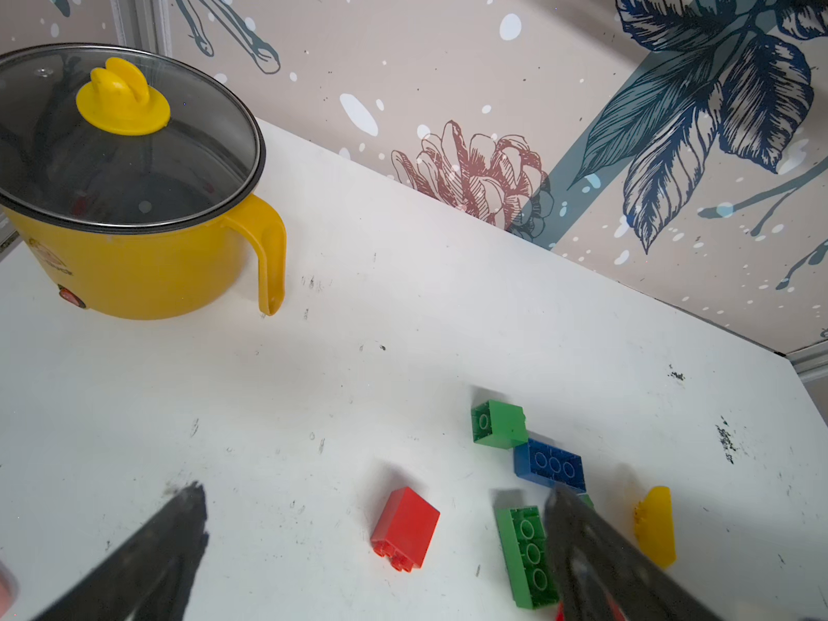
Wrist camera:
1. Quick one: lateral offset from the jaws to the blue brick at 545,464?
right: 16.4 cm
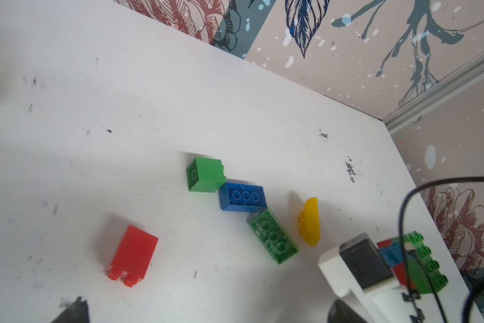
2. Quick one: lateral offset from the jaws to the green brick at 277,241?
right: 9.5 cm
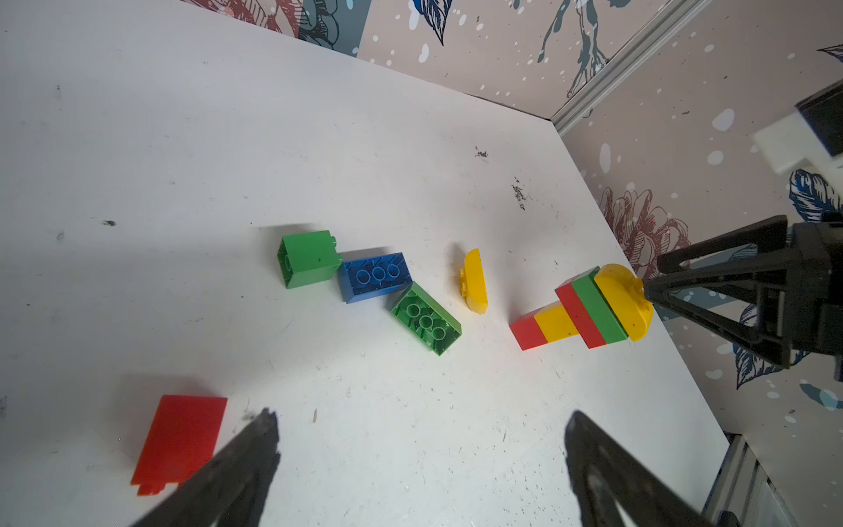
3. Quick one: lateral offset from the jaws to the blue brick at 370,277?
left: 4.5 cm
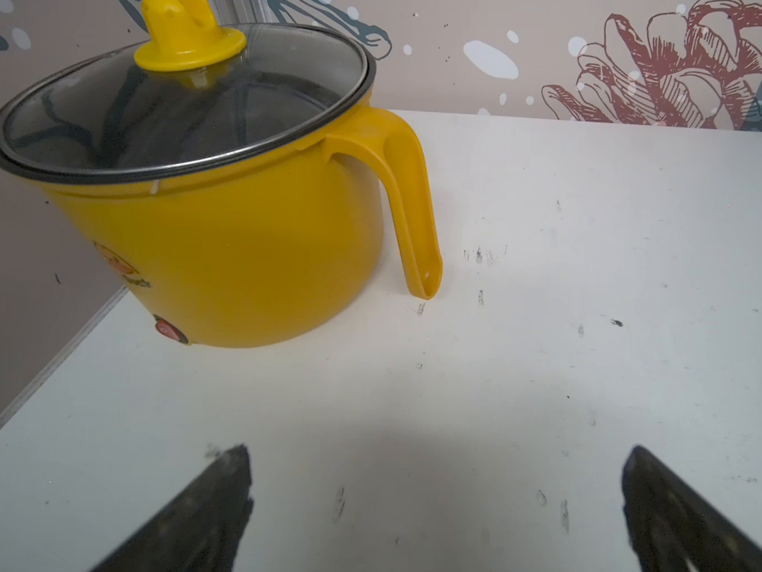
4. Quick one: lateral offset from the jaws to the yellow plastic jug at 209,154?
left: 8.3 cm
